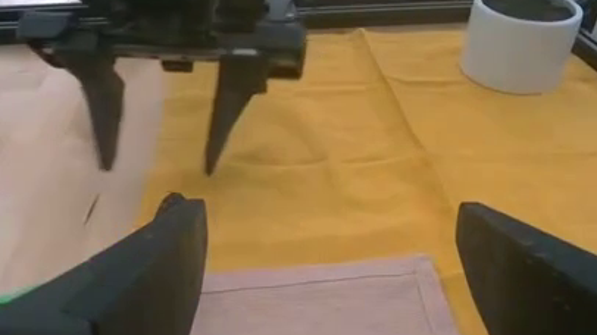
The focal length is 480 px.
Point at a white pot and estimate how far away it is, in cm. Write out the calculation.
Location: (518, 49)
Edges: (468, 33), (569, 51)
Span in the image = sqrt((569 - 468)^2 + (51 - 33)^2) = 103 px
Actual span ≈ 9.2 cm
Distance = focal length * actual span / span in the image = 480 * 9.2 / 103 = 42.9 cm
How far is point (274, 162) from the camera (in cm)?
38.0
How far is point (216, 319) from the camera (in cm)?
26.8
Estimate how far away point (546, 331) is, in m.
0.075
